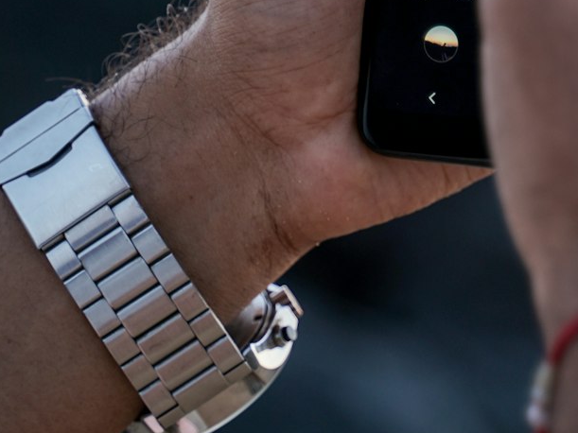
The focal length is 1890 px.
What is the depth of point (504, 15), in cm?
28.8
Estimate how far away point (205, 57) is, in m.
0.449
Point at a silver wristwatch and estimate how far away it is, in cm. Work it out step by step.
Location: (136, 281)
Edge pixels: (15, 123), (240, 412)
Apparent size = √((240 − 15)² + (412 − 123)²) = 366 px
Actual size ≈ 8.1 cm
Distance = focal length × actual size / apparent size = 1890 × 8.1 / 366 = 41.8 cm
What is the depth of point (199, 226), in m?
0.429
